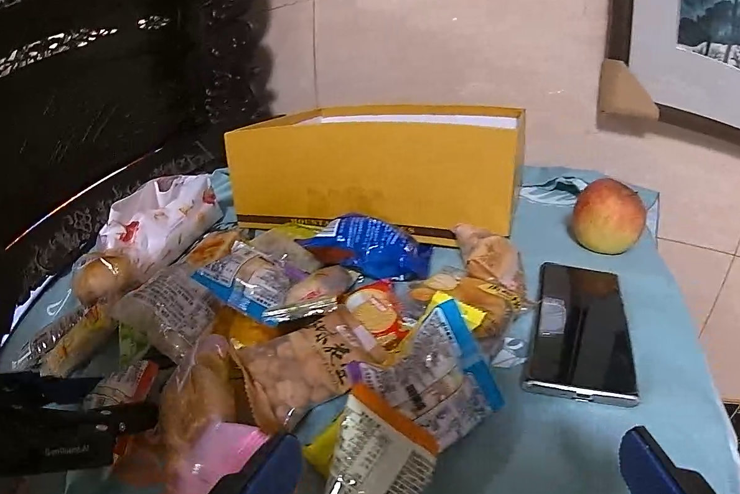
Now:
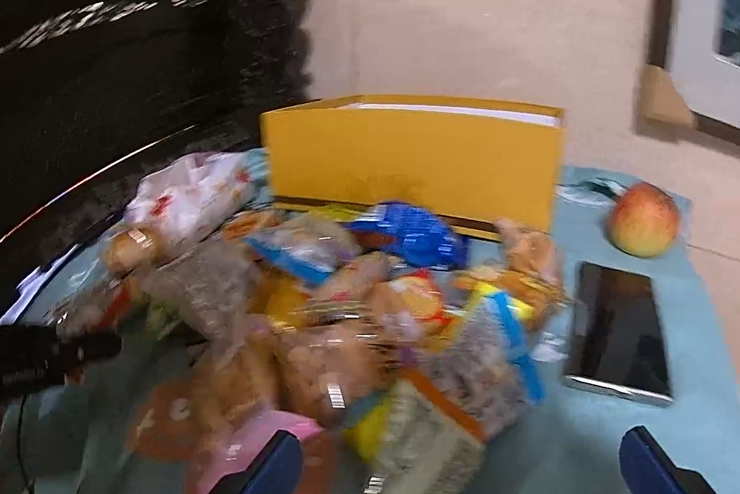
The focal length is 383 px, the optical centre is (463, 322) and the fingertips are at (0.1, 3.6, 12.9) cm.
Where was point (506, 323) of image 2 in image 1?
[458, 332]
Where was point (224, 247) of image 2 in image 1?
[189, 271]
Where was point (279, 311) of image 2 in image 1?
[240, 331]
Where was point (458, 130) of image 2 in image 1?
[416, 139]
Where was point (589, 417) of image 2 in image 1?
[551, 422]
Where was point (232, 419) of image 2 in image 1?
[190, 438]
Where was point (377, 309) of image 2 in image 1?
[332, 327]
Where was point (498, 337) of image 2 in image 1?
[450, 347]
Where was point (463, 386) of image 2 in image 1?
[417, 398]
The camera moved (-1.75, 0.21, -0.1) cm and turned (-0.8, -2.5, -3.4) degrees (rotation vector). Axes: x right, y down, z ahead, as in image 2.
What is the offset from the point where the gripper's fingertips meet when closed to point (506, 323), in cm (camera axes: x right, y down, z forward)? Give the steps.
Match in image 1: (458, 332)
Lens distortion: small
Without the rotation = (458, 332) rotated by (0.8, 2.5, 3.4) degrees = (474, 327)
Disparity in x = 474 − 506 = -32 px
Pixels from centre = 474 − 463 = 11 px
Depth = (focal length × move right − pixels from centre × move ahead) / disparity = (383 × (-1.75) − 11 × (-0.1)) / (-32) = (-670.25 − (-1.1)) / (-32) = -669.15 / (-32) = 20.9 cm
Right of the camera = (x − centre x) × depth / focal length = (506 − 463) × 20.9 / 383 = 2.3 cm
Down from the camera = (y − centre y) × depth / focal length = (323 − 322) × 20.9 / 383 = 0.1 cm
From the fingertips = (right, down, depth) − fingertips = (2.3, 0.1, 20.9) − (0.1, 3.6, 12.9) = (2.2, -3.5, 8.0) cm
Between the fingers? no
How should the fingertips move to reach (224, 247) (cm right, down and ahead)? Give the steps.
Match in image 1: (189, 271)
Lens distortion: too large to triangulate
Depth by eye ≈ 24.0 cm
Right of the camera ≈ -17.7 cm
Down from the camera ≈ -5.5 cm
From the fingertips = (right, down, depth) − fingertips = (-17.7, -5.5, 24.0) − (0.1, 3.6, 12.9) = (-17.8, -9.1, 11.1) cm
Between the fingers? no
